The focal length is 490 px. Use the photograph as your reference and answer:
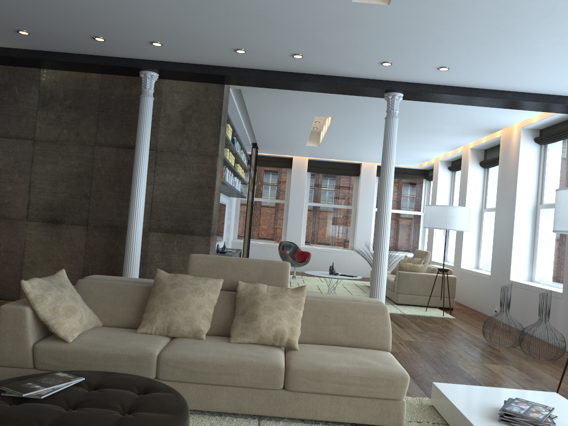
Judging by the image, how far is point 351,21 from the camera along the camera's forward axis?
4.19 meters

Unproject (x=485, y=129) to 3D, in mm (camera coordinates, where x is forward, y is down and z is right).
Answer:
(7808, -1325, 3192)

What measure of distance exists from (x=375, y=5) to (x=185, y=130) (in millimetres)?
3057

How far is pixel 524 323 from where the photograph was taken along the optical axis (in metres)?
6.93

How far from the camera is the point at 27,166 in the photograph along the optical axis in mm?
6102

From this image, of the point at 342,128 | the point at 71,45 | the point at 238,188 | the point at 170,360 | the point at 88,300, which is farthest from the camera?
the point at 238,188

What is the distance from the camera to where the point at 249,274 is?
12.3ft

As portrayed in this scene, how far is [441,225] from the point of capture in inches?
297

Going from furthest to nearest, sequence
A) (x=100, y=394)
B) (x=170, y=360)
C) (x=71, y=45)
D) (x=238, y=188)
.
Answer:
(x=238, y=188)
(x=71, y=45)
(x=170, y=360)
(x=100, y=394)

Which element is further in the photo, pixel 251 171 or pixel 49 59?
pixel 251 171

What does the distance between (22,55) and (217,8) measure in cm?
293

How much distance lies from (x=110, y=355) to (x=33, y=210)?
12.5 ft

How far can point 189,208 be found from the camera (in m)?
6.10

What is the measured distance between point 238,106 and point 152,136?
215 cm

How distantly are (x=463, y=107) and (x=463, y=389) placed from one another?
4.31m

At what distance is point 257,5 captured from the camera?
402 cm

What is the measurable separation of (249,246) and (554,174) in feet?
22.7

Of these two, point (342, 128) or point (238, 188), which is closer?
point (342, 128)

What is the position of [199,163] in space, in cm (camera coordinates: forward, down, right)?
(611, -62, -104)

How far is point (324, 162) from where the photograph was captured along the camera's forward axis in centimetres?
1318

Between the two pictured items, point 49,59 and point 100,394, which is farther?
point 49,59

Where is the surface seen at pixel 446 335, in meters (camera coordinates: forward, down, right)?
(6.24, 1.55, 2.06)

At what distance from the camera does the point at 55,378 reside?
2.41 metres
